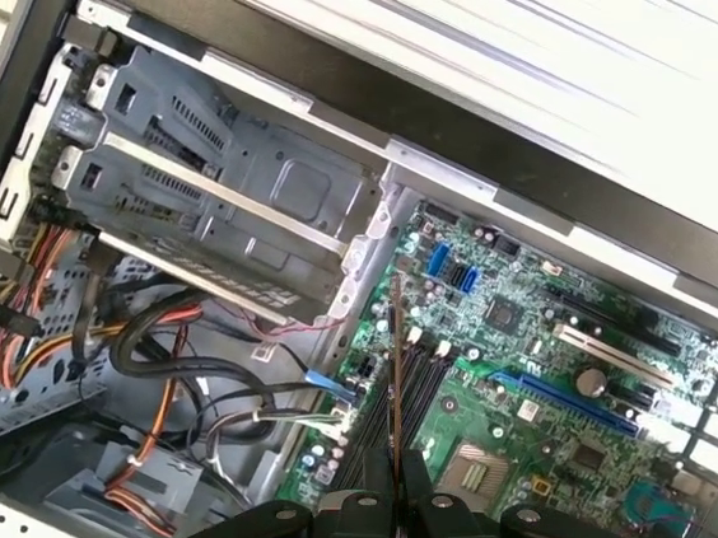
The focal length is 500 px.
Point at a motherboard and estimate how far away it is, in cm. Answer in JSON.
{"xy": [558, 393], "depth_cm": 33.9}
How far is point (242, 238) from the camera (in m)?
0.36
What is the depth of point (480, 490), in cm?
35.1
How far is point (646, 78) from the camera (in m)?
0.34
